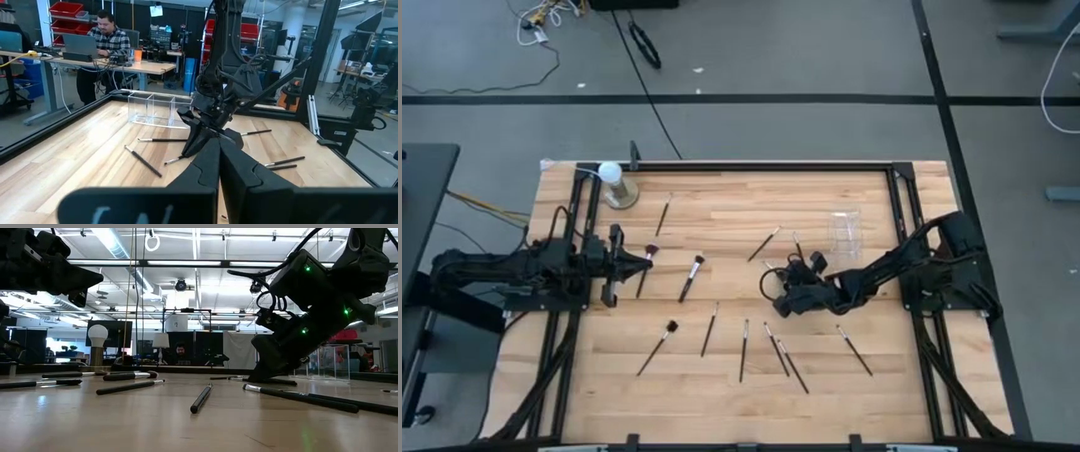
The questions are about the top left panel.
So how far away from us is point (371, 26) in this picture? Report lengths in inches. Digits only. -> 150.0
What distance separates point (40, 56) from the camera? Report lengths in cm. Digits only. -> 195.4
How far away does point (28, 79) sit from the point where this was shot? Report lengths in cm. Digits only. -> 282.7
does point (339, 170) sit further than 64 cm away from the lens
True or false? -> false
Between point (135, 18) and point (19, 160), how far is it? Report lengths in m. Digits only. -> 4.809
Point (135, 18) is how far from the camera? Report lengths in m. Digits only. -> 4.491
